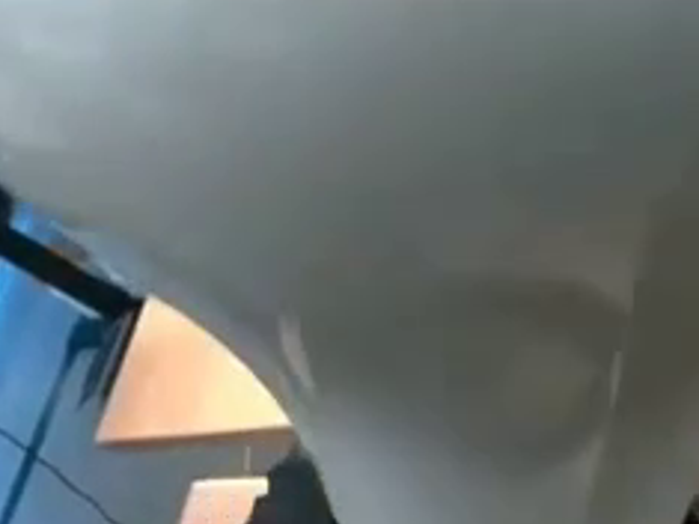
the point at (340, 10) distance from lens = 1.9 inches
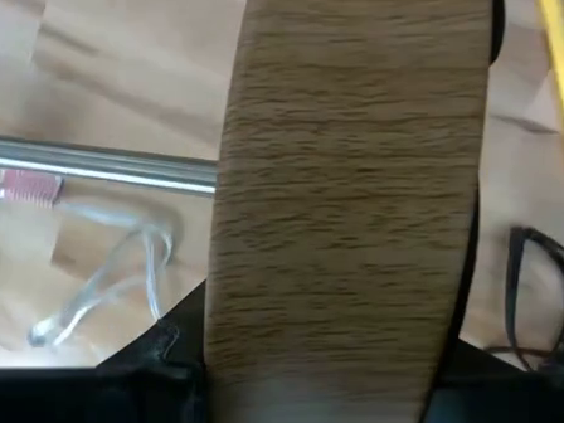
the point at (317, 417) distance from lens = 2.5 inches
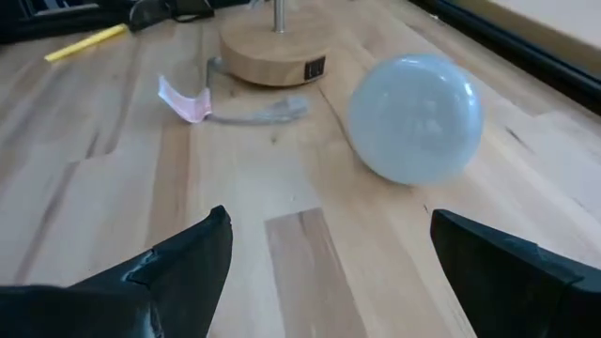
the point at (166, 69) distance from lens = 16.4 inches
